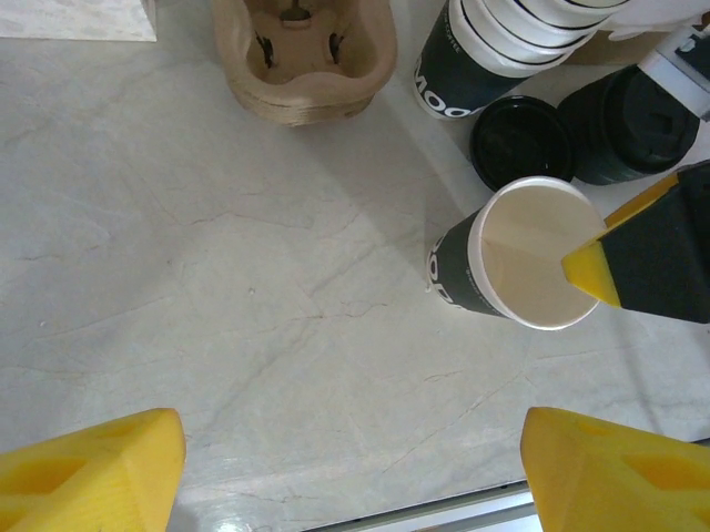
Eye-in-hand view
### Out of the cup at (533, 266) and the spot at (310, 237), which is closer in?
the cup at (533, 266)

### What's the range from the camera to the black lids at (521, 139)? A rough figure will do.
0.37 meters

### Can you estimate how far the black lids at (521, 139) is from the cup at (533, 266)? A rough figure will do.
0.14 meters

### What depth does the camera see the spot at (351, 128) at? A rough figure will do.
0.35 meters

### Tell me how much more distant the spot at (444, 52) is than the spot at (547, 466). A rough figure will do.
0.20 meters

